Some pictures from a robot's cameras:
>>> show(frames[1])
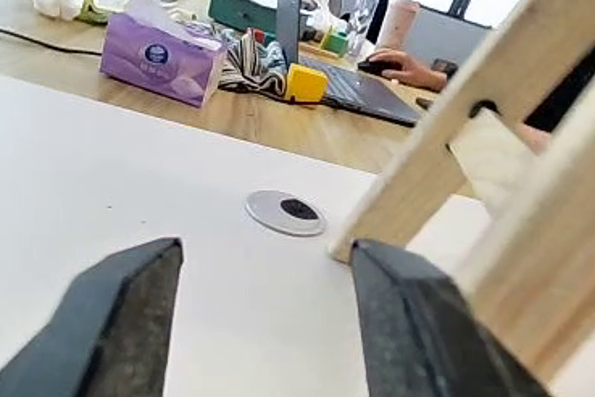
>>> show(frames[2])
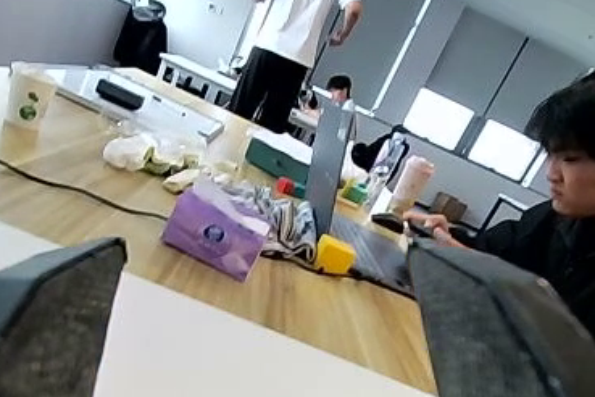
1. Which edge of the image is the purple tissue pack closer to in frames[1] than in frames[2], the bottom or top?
top
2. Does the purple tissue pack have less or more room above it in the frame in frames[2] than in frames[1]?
more
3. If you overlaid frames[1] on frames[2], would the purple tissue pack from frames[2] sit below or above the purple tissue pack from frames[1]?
below
